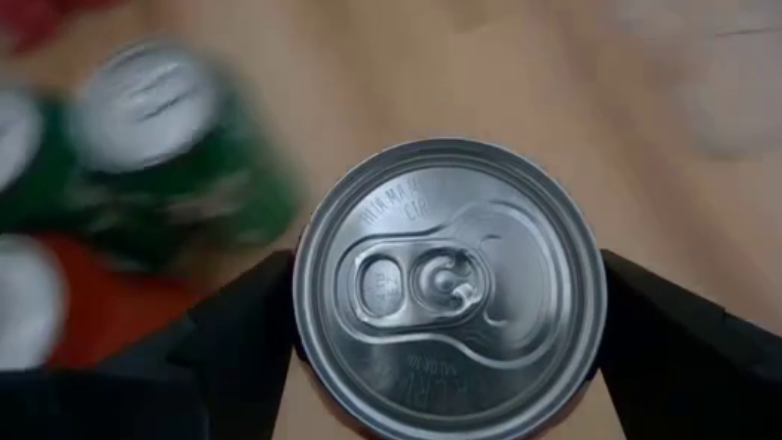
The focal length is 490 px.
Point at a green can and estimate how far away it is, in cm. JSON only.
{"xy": [0, 182], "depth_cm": 17.6}
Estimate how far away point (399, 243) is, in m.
0.09
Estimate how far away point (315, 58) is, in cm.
33.0
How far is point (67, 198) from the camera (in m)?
0.19
